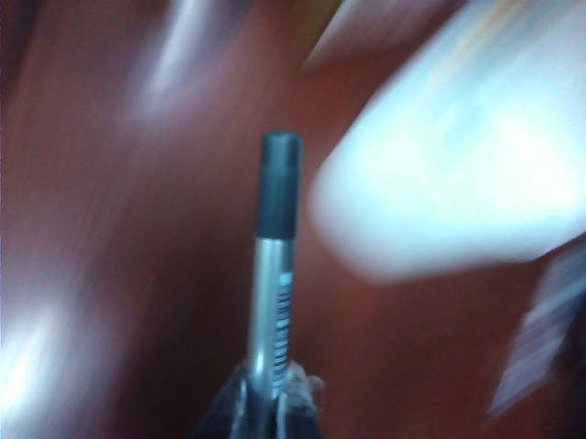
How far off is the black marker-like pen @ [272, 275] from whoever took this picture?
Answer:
9.0 centimetres
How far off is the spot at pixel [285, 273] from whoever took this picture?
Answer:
9.1 centimetres
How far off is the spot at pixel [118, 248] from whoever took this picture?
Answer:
17.8 centimetres
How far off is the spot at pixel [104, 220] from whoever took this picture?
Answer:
17.7 centimetres
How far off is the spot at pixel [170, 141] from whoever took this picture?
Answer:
19.0 centimetres
